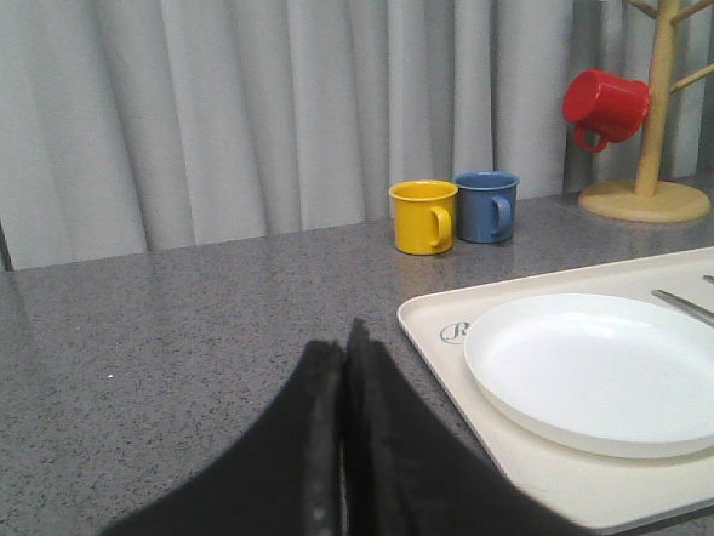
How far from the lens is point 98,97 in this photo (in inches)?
25.64

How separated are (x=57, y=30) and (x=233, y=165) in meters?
0.228

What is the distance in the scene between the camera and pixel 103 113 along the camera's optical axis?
658 mm

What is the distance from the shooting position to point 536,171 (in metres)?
0.814

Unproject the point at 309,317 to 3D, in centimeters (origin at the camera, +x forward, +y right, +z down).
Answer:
(54.7, -4.3, 4.5)

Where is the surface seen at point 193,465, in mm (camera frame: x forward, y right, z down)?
(374, -102, 122)

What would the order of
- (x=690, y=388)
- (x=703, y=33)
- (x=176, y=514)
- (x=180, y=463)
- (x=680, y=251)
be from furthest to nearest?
(x=703, y=33) > (x=680, y=251) > (x=690, y=388) > (x=180, y=463) > (x=176, y=514)

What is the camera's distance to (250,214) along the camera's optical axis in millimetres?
742

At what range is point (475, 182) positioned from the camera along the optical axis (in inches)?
27.83

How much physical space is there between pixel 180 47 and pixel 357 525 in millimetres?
656

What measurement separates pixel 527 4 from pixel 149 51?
45.1 cm

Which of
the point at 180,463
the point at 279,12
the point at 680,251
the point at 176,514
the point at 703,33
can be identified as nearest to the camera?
the point at 176,514

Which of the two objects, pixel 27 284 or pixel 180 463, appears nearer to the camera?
pixel 180 463

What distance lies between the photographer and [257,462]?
2.91 inches

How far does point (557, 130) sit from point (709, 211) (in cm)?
20.8

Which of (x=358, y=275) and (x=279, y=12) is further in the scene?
(x=279, y=12)

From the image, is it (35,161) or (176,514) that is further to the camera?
(35,161)

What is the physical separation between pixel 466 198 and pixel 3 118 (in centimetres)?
51.2

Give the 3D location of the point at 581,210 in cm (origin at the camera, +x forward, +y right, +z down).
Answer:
(77.3, 28.9, -7.5)

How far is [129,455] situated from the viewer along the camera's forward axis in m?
0.386

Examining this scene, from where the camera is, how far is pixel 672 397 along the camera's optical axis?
39.7 cm

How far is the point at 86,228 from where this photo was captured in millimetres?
701

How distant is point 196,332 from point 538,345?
292 millimetres
